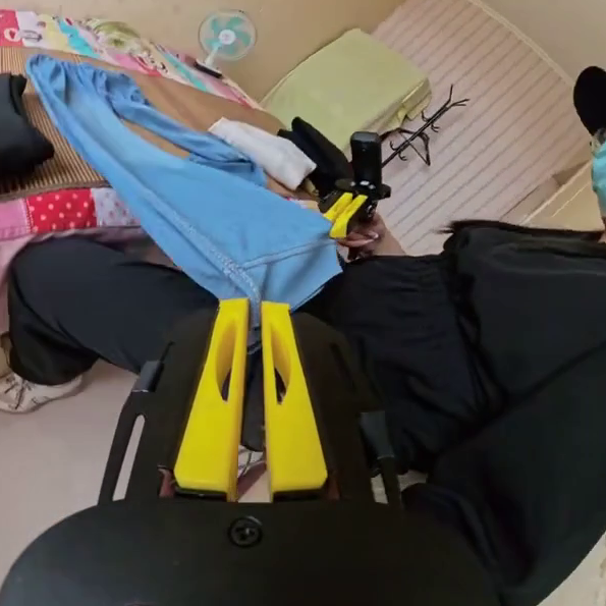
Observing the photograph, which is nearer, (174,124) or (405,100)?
(174,124)

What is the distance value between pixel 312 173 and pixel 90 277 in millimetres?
1157

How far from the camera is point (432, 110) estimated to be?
8.710 ft

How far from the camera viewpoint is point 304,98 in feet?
8.616

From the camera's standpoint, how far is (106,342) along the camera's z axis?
370 millimetres

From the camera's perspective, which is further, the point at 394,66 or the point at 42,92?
the point at 394,66

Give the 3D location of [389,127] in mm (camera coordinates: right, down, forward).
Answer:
(984, -1865, 2742)

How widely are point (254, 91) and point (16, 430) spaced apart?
3.348 metres

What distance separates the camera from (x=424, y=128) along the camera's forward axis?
2.557 m

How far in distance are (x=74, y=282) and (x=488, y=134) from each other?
144.93 inches

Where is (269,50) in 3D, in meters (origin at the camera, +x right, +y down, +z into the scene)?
(-0.225, -2.446, 2.158)

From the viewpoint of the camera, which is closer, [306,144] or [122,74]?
[122,74]

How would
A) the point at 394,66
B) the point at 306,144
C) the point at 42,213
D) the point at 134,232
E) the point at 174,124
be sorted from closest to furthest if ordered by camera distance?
the point at 42,213
the point at 134,232
the point at 174,124
the point at 306,144
the point at 394,66

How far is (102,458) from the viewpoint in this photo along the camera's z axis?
2.490 feet

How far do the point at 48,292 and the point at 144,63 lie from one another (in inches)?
58.88

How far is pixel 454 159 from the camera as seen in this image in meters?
2.759

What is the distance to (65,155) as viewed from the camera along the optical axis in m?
0.429

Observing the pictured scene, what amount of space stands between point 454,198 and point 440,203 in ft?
0.575

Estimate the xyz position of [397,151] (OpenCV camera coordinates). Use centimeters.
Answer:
(102.6, -156.5, 272.5)

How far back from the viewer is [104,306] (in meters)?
0.364

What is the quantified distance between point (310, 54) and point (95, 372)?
3486 millimetres

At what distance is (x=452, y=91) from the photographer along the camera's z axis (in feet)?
8.134

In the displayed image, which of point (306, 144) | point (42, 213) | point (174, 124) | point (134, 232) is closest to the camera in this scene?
point (42, 213)
